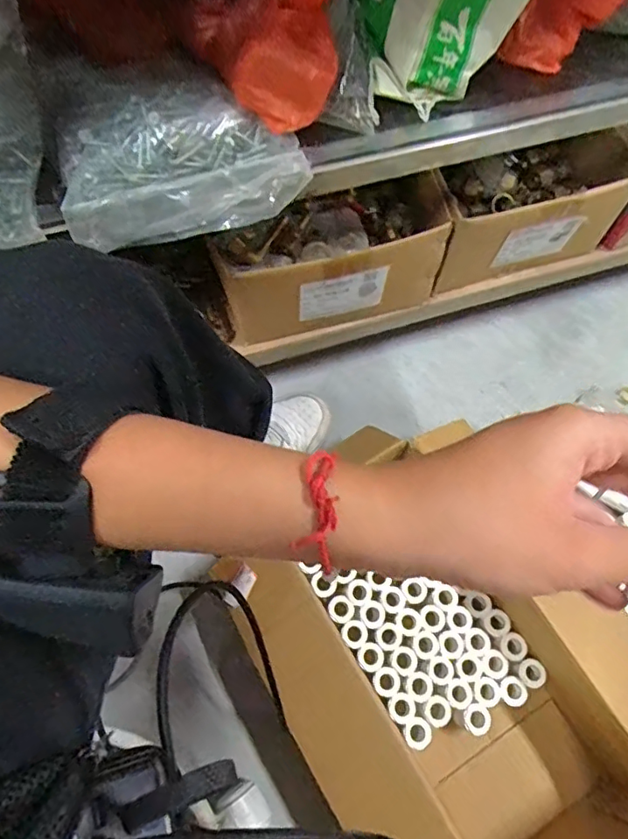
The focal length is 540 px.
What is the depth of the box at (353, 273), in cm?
56.3
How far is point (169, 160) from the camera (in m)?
0.344
